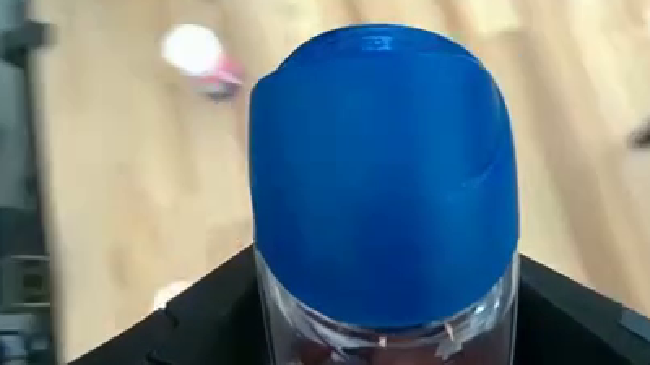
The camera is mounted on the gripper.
* **lens-to-blue-capped medicine bottle located at (384, 167) distance:** 71 millimetres
* **point (33, 333) depth:** 475 millimetres
* **camera-to-point (589, 145) distance:** 430 millimetres
* **closer to viewer point (626, 103) vs point (213, 322):** point (213, 322)
* **point (116, 328)/point (280, 239) closer to camera:** point (280, 239)
* **camera-to-point (574, 73) distance:** 444 millimetres
* **3D dist the blue-capped medicine bottle located at (384, 167) to point (116, 328):** 460 millimetres
